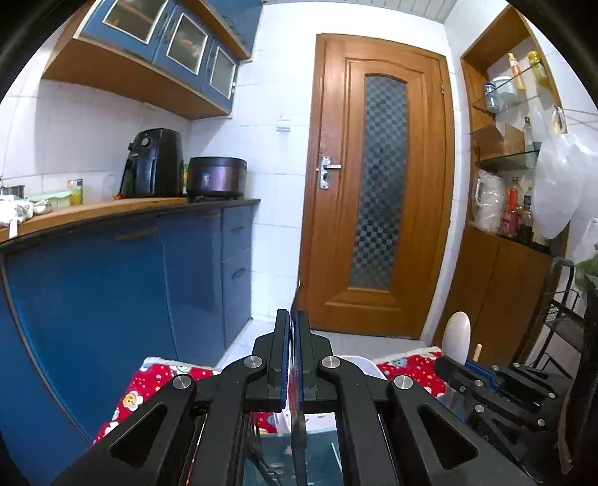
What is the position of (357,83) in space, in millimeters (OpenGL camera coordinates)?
(359, 984, -1008)

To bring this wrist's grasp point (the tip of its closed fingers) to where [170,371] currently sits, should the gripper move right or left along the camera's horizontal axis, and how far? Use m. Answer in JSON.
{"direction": "left", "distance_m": 0.196}

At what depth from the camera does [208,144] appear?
4.125 ft

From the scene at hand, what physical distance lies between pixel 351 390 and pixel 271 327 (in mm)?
1450

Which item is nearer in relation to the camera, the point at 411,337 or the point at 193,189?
the point at 193,189

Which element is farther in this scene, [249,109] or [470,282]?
[249,109]

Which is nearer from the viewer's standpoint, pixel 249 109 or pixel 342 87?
pixel 342 87

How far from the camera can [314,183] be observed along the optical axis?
3.940 feet

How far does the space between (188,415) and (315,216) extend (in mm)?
1229

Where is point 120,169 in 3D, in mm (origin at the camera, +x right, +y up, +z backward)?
(-811, 403, -792)

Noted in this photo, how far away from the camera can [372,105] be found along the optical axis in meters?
1.04

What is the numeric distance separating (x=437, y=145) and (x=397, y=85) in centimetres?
42.2

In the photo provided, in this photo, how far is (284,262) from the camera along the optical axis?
137.2 centimetres

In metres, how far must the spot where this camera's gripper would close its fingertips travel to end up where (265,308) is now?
1.39

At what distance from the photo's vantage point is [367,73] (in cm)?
97.8

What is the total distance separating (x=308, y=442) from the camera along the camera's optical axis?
0.12m

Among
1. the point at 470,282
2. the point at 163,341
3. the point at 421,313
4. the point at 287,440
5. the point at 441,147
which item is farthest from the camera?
the point at 421,313

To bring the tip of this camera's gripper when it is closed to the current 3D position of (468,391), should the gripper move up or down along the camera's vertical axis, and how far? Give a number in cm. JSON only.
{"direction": "down", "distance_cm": 5.6}

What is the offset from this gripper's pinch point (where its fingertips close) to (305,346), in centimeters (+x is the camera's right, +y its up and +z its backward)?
(0.5, 0.0, 4.6)

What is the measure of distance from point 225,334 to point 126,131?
1.14m

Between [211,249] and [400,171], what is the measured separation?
1.04 metres

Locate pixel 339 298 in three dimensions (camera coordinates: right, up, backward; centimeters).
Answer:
(26.7, -24.9, -134.0)

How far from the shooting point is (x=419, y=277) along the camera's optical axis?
4.041 ft

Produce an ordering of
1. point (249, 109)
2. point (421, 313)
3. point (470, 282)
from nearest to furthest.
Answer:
1. point (470, 282)
2. point (249, 109)
3. point (421, 313)

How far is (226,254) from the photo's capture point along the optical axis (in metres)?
1.03

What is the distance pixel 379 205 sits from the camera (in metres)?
1.19

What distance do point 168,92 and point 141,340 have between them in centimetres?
103.0
